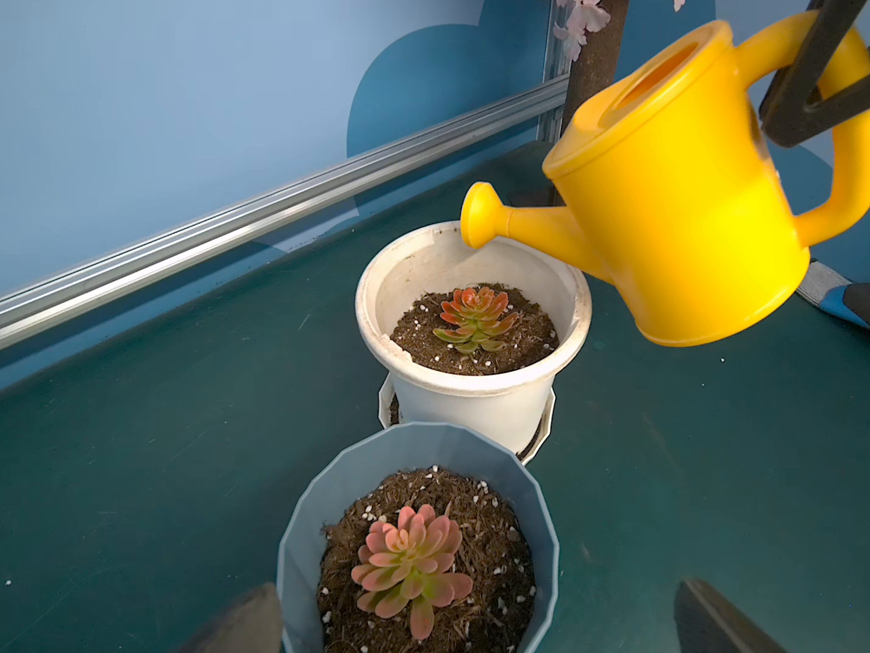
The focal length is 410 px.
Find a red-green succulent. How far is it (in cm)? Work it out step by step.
Position in the image: (473, 318)
Edge pixels: (443, 311), (507, 330)
Apparent size = √((507 − 443)² + (330 − 311)²) = 67 px
Actual size ≈ 5.1 cm
Distance from the camera = focal length × actual size / apparent size = 410 × 5.1 / 67 = 31.2 cm
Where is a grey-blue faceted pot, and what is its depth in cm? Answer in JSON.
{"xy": [306, 530], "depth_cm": 21.7}
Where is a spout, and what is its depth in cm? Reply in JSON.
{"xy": [482, 214], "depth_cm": 26.7}
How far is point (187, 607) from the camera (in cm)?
29.1
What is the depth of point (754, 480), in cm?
35.9
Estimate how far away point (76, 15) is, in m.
0.327
